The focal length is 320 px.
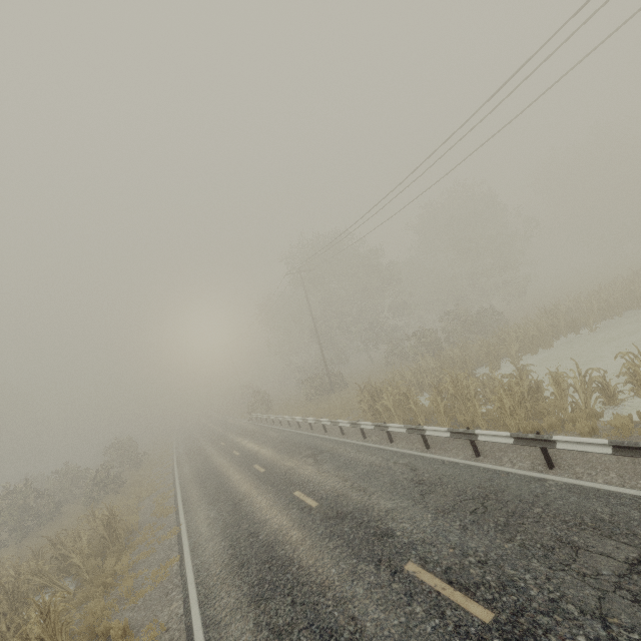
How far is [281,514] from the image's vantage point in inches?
387

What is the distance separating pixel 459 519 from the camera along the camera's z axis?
661cm

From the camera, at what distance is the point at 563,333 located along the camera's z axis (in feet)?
62.3

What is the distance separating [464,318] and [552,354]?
874 cm

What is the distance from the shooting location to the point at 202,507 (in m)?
13.3

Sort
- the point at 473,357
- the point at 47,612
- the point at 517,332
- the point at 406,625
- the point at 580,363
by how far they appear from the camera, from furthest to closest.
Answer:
the point at 473,357 > the point at 517,332 > the point at 580,363 > the point at 47,612 > the point at 406,625

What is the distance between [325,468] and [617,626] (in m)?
9.27

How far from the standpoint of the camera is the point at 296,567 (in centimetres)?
711

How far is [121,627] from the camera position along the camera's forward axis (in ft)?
24.6

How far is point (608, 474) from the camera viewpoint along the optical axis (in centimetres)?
661

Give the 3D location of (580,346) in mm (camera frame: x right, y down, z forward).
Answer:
(14065, 1382, 17344)

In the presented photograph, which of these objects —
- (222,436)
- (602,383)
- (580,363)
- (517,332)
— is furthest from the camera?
(222,436)

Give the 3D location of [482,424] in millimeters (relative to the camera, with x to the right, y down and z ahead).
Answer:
(5287, 3389, 10477)

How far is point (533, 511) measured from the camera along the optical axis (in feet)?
20.0

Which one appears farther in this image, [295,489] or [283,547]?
[295,489]

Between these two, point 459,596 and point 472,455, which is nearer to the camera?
point 459,596

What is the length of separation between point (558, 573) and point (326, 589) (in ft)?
12.9

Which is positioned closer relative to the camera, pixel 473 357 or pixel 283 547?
pixel 283 547

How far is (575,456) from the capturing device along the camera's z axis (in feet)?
25.0

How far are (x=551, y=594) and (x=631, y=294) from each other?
2169 cm
